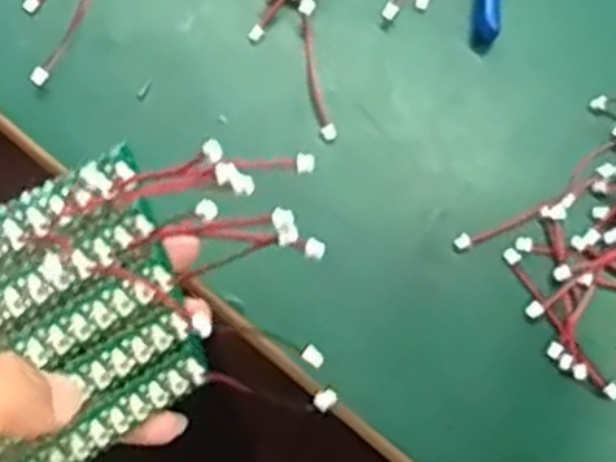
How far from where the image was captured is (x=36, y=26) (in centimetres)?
35.0

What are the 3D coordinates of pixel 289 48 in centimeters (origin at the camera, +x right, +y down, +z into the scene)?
(-0.7, -6.4, 35.1)

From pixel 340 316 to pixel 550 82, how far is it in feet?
0.365

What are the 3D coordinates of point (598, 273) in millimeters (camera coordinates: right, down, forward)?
(96, 14, 335)

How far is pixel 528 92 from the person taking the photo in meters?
0.355

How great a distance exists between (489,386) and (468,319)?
2.3cm

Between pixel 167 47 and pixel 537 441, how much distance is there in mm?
185

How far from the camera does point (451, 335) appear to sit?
0.337 meters

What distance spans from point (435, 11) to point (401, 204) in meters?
0.073

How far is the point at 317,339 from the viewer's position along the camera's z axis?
13.41 inches

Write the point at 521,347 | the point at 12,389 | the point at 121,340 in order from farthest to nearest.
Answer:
the point at 521,347
the point at 121,340
the point at 12,389

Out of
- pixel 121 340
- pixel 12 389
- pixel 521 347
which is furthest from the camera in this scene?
pixel 521 347

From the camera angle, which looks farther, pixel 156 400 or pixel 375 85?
pixel 375 85

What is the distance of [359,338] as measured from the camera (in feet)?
1.115

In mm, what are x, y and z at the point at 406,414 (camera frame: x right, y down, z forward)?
(33, 62, 337)

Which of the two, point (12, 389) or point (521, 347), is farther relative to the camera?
point (521, 347)

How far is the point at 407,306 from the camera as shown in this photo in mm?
339

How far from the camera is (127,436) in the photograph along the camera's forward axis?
0.311 m

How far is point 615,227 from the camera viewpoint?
339 mm

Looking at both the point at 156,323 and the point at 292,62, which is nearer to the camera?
the point at 156,323

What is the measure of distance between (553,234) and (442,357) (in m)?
0.055

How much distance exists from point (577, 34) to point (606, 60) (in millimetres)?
14

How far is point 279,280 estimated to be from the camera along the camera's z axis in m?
0.339
